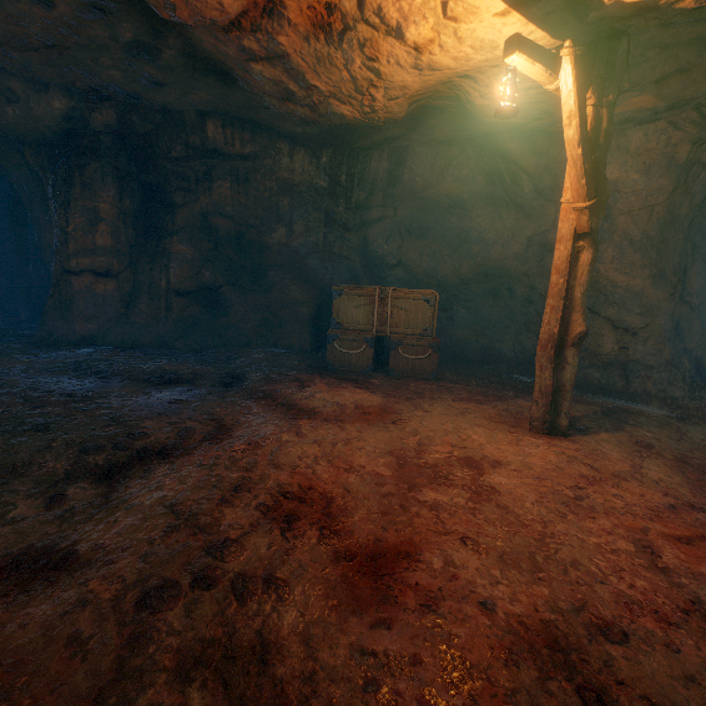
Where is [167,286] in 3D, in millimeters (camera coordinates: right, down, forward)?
(-4465, -1621, 9787)

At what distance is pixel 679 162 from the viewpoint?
7.00 meters

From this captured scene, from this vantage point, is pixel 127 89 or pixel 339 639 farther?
pixel 127 89

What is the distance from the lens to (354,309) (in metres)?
7.94

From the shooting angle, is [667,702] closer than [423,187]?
Yes

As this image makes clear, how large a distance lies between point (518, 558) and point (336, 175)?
9.66 m

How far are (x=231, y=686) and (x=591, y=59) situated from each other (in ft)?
20.5

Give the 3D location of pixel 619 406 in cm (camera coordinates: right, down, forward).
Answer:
(443, 88, 650)

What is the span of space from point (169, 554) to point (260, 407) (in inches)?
134

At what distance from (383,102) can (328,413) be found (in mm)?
4634

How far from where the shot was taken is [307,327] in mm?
10318

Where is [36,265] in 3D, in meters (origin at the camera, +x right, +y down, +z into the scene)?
(-10.73, -3.00, 13.88)

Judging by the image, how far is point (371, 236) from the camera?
1159 centimetres

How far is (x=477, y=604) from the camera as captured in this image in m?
2.21

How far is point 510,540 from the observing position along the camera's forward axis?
2.82 meters

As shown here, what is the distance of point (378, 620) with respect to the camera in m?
2.06

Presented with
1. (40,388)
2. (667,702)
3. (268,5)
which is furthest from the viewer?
(40,388)

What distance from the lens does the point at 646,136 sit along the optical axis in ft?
22.9

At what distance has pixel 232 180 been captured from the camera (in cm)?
1001

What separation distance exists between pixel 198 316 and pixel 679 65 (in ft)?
34.0

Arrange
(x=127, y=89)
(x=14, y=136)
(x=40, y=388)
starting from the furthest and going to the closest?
1. (x=14, y=136)
2. (x=127, y=89)
3. (x=40, y=388)

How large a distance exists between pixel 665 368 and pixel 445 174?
6.50 metres

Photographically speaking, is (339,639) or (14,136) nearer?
(339,639)
